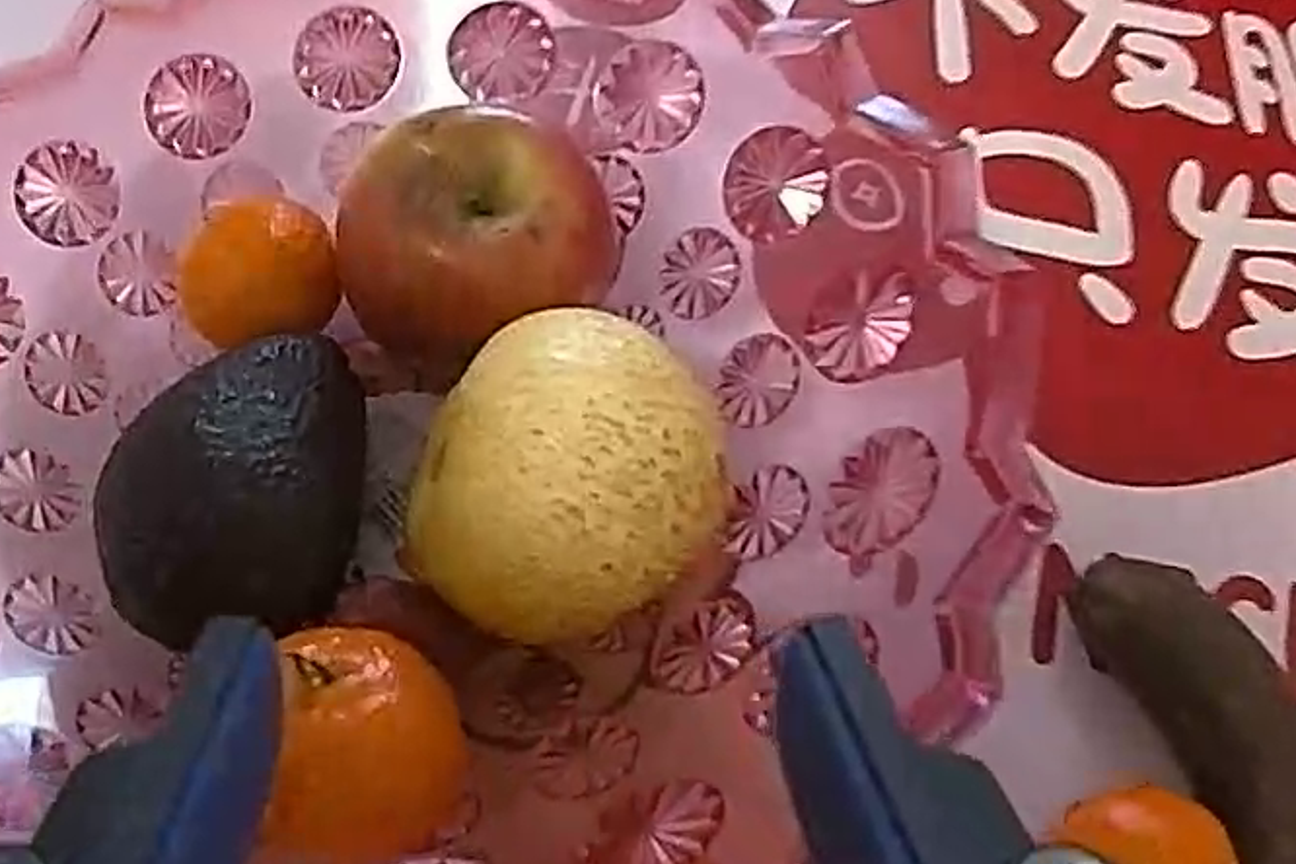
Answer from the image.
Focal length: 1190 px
Is the brown banana's center x pixel coordinate greater than the dark avocado's?
=> yes
Consider two statements: the brown banana is to the right of the red apple, and the brown banana is to the left of the red apple. Which statement holds, the first claim or the second claim?
=> the first claim
If the image's left-right axis were reversed, which side of the dark avocado would the red apple be on: left or right?
=> left
